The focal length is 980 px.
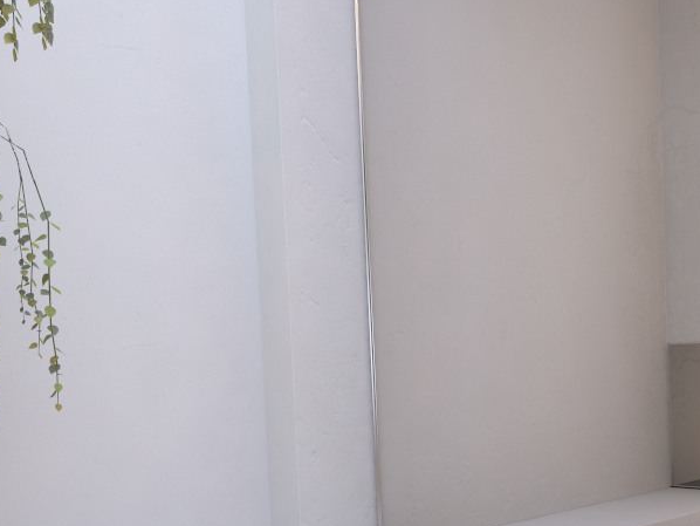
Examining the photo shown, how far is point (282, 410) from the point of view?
3289 mm

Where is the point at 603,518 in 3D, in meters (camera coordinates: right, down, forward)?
(0.66, 0.67, 2.48)

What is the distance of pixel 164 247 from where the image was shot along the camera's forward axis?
327cm

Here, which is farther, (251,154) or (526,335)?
(251,154)

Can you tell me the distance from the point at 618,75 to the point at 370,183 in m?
1.12

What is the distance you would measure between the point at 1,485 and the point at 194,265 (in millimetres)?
837

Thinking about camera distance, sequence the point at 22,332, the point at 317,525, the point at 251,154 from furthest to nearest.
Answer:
the point at 251,154 > the point at 317,525 > the point at 22,332

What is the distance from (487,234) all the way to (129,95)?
115 cm

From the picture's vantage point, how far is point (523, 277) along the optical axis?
2.77m

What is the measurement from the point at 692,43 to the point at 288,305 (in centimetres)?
152

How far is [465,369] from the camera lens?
2.98 metres

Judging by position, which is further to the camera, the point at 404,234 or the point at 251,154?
the point at 251,154

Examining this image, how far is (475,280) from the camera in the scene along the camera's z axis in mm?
2946

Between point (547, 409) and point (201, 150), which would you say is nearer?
point (547, 409)

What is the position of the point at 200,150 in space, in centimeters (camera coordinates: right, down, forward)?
(-45, -34, 337)

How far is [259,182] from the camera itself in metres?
3.42

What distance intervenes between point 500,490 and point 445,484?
0.26 m

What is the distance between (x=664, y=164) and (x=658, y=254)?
0.22m

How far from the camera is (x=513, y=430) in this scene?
9.14 feet

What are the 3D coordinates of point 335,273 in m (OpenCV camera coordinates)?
(-0.04, 0.04, 3.36)

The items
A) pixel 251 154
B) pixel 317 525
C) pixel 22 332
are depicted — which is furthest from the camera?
pixel 251 154

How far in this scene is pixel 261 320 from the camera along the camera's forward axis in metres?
3.41

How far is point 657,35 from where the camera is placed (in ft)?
7.85
